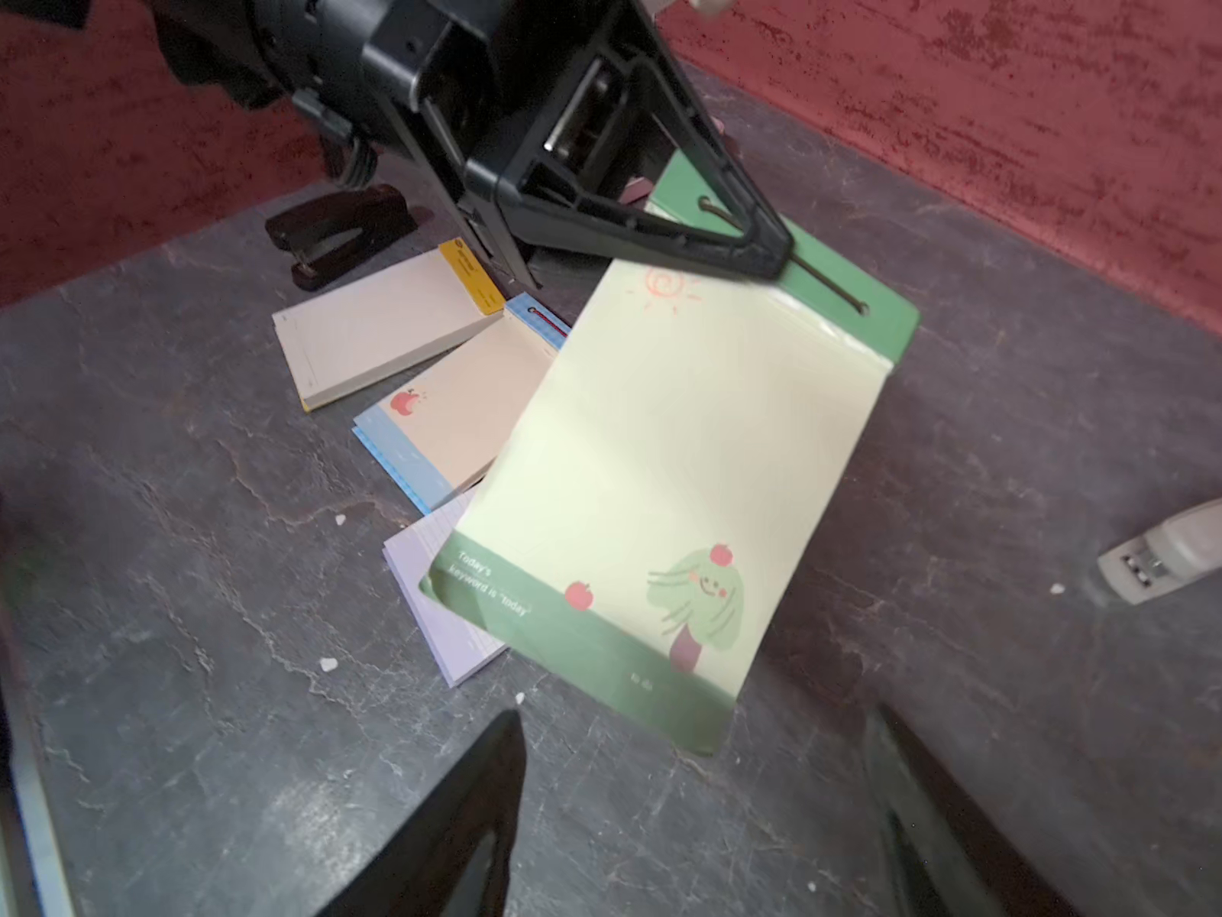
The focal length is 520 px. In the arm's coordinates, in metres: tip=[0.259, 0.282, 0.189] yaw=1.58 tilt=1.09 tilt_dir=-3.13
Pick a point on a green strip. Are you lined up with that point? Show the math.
Green strip: at (473, 581)
Where the gripper would land if lowered straight down: (688, 808)
Gap right in the picture: about -0.057 m
Gap up in the picture: about 0.039 m
Picture right, in the arm's axes = (cos(yaw), sin(yaw)) = (cos(1.58), sin(1.58)) = (-0.009, 1.000)
Picture up, in the arm's axes = (-sin(yaw), cos(yaw)) = (-1.000, -0.009)
Move = gap right * picture right + gap up * picture up = -0.057 * (-0.009, 1.000) + 0.039 * (-1.000, -0.009) = (-0.038, -0.057) m
Target = tip + move = (0.259, 0.282) + (-0.038, -0.057) = (0.221, 0.225) m
Length of the move = sqrt((-0.038)^2 + (-0.057)^2) = 0.069 m
Lined up (within 0.02 m)? 0.069 >= 0.02, so no
